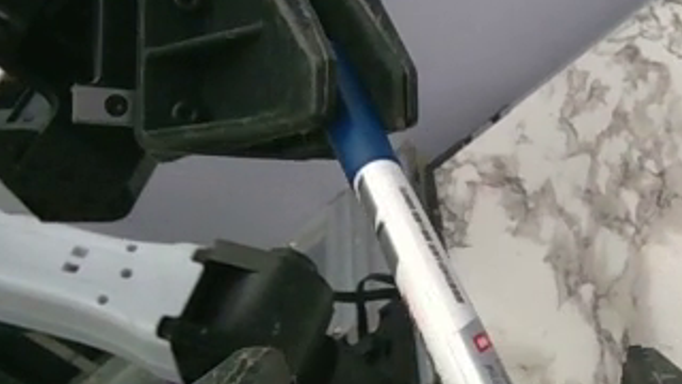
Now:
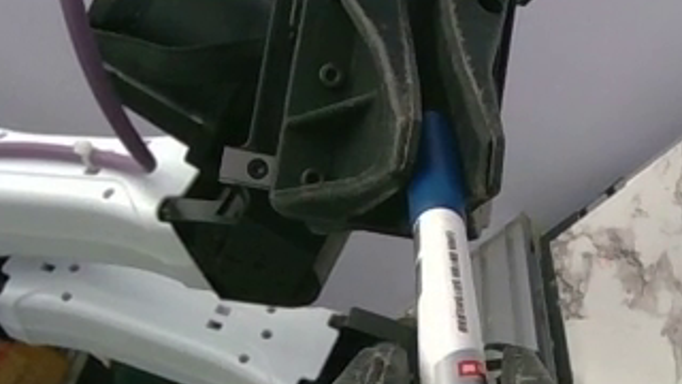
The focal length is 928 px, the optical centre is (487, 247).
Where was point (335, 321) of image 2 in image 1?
[199, 254]
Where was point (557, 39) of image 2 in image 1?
out of view
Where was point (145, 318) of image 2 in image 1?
out of view
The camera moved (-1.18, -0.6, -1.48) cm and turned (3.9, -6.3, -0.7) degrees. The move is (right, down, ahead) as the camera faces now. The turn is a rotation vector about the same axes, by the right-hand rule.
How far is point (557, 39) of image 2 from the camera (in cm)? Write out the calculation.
In image 1: out of view, so can't triangulate
Depth ≈ 71.9 cm
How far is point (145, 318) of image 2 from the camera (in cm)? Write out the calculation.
In image 1: out of view, so can't triangulate
Depth ≈ 51.1 cm
